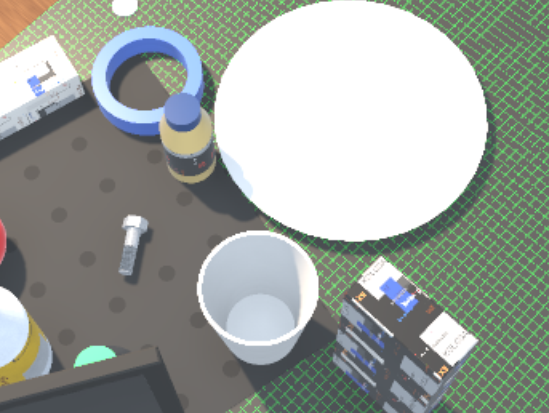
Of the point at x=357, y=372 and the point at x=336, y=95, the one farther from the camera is the point at x=336, y=95.
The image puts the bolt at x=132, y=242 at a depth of 90.2 centimetres.
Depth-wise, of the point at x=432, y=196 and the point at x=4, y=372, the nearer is the point at x=4, y=372.
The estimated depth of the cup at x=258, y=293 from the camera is 89.5 centimetres.
